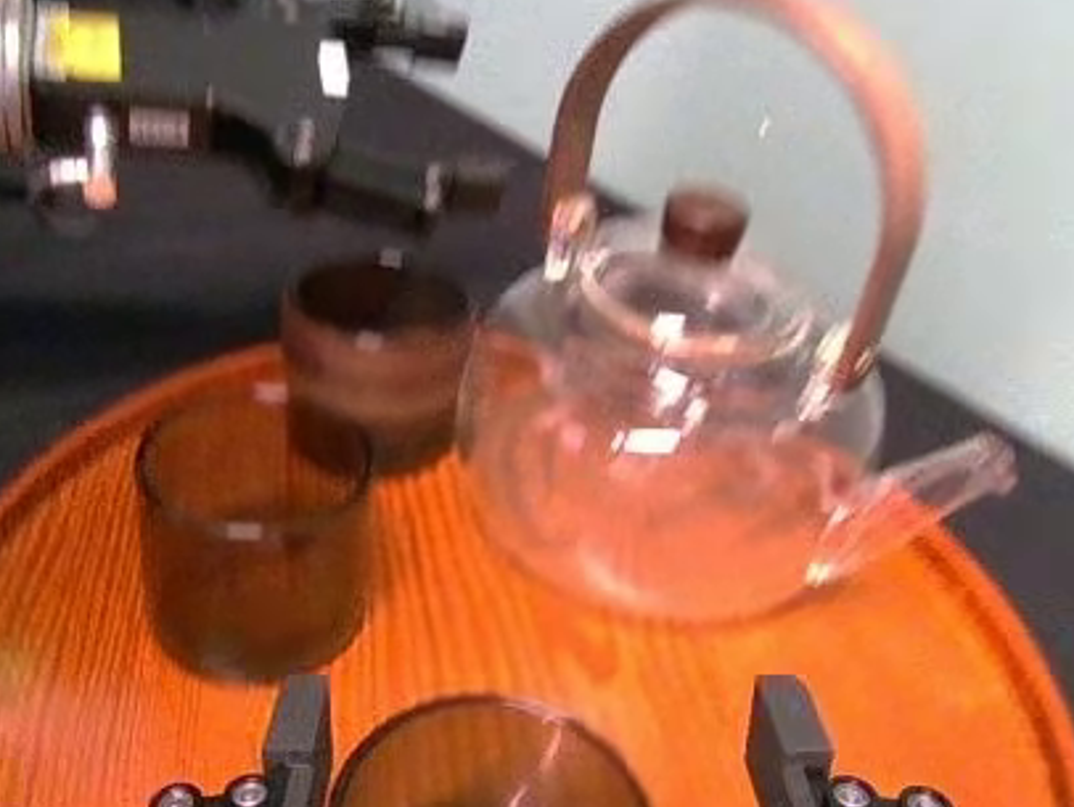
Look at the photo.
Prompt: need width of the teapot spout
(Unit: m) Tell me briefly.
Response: 0.019 m or so.

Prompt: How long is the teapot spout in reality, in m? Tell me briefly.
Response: 0.063 m end to end.

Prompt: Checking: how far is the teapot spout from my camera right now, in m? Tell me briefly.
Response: Its depth is about 0.307 m.

